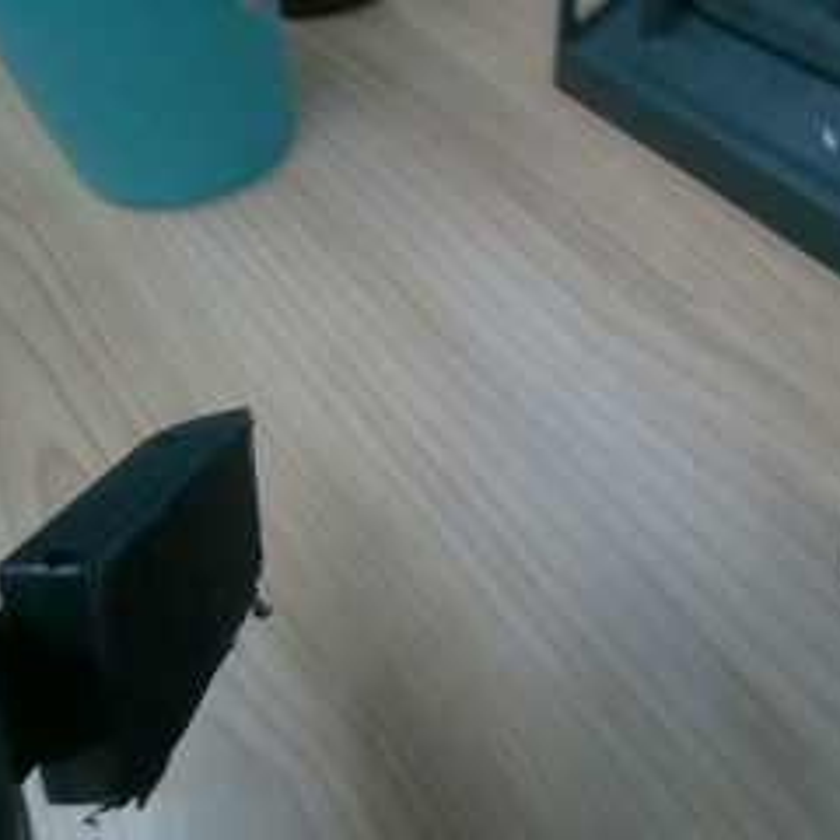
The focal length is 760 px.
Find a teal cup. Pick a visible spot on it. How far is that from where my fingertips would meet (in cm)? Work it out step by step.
Where the fingertips would meet: at (542, 463), depth ≈ 11.2 cm
Teal cup: at (152, 78), depth ≈ 16.4 cm
Ahead = object depth − fingertip depth = 16.4 − 11.2 = 5.2 cm
Right of the fingertips ≈ -8.0 cm
Down from the fingertips ≈ -8.0 cm
Distance = √(ahead² + right² + down²) = √(5.2² + (-8.0)² + (-8.0)²) = 12.5 cm
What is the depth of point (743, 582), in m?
0.131
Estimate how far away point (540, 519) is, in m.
0.140
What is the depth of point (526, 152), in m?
0.203
